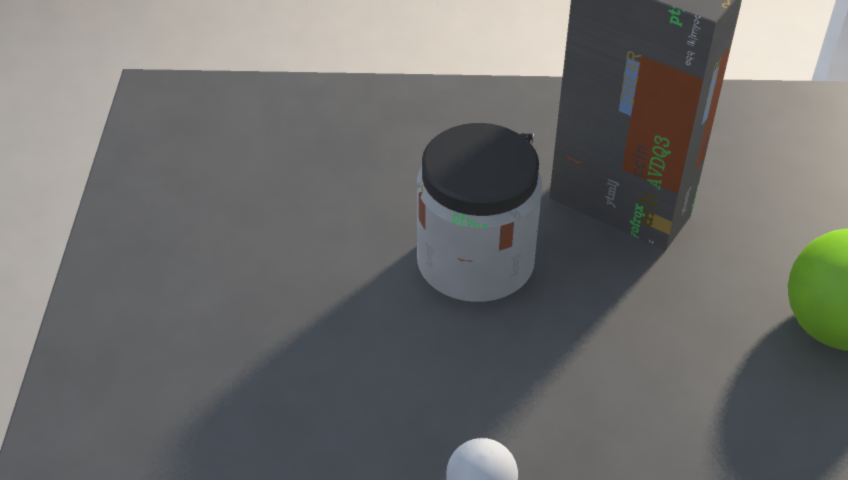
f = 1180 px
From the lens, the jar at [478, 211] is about 70.6 centimeters away.
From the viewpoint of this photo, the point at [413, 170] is 85.6 centimeters away.
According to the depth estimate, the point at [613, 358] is 73.8 centimeters from the camera.
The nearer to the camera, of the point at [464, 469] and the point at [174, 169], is the point at [464, 469].
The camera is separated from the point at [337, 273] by 78.6 centimeters.
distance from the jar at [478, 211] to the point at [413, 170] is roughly 15.8 centimeters
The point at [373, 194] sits 83.8 centimeters from the camera.
